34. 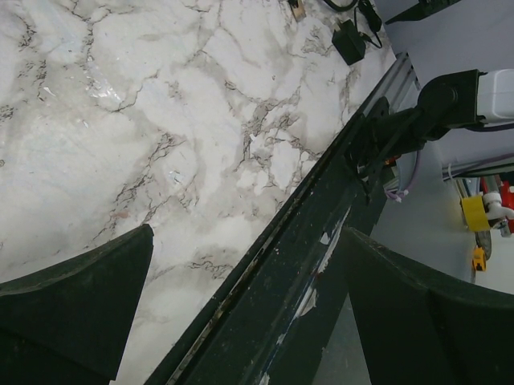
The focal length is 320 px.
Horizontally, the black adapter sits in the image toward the right.
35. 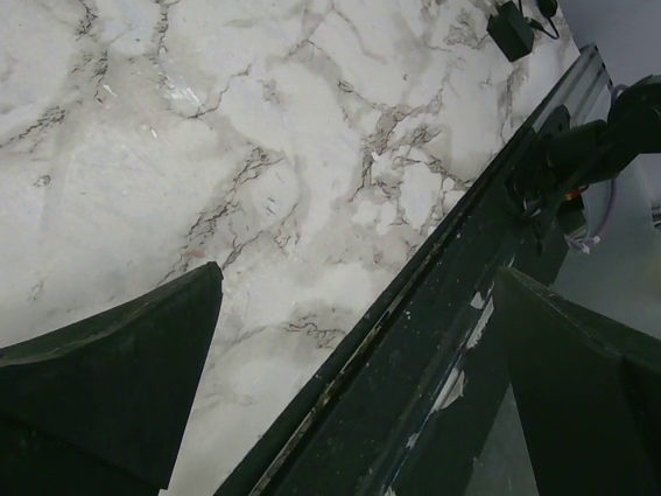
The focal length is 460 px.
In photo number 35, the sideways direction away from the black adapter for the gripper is left.
